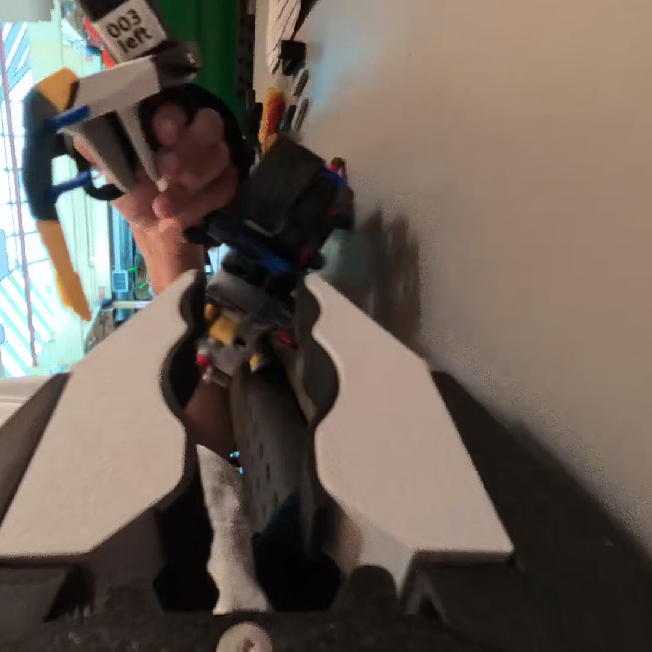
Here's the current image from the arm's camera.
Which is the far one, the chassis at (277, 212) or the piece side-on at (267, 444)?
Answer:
The piece side-on
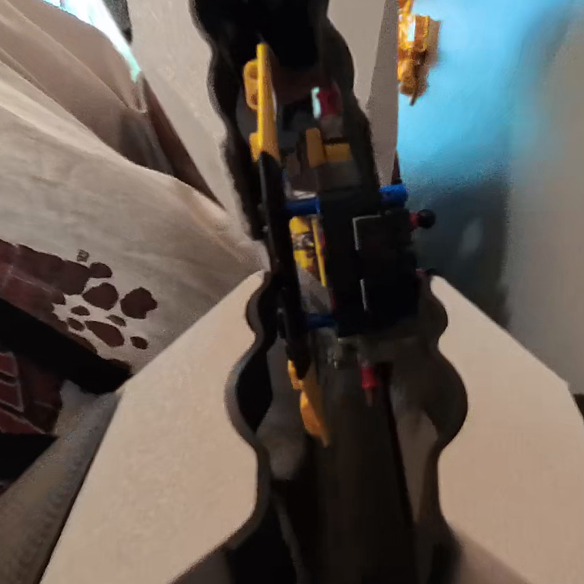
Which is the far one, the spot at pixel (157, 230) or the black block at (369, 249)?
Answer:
The spot at pixel (157, 230)
